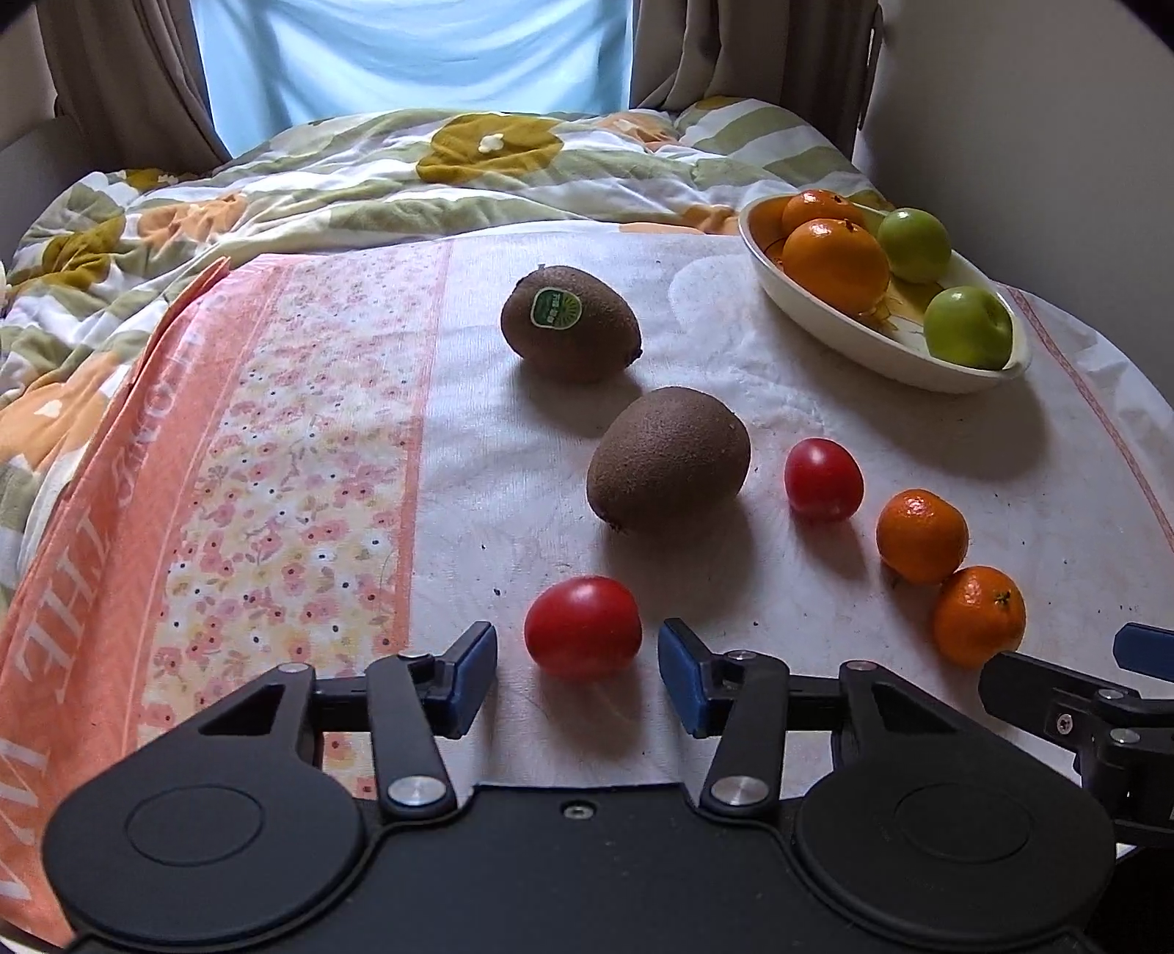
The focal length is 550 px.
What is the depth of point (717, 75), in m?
0.897
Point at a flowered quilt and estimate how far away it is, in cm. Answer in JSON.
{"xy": [254, 200], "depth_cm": 74.3}
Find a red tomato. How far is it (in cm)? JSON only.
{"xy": [580, 630], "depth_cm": 14.4}
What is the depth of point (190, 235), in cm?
68.0
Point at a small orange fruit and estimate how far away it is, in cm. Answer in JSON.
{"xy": [980, 614], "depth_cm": 14.7}
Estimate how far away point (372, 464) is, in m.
0.210
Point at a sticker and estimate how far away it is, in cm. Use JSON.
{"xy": [556, 310], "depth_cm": 21.3}
